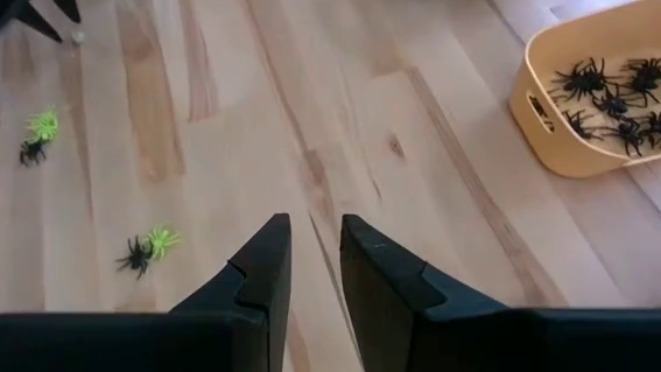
Prompt: From the tips of the fingers, how far forward along the approach axis is the tiny yellow-green plastic spider at (44,121)? Answer in mm.
Response: 262 millimeters

Prompt: left/right distance from the fingertips to the tiny yellow-green plastic spider at (44,121)
Answer in mm.
Response: left: 246 millimeters

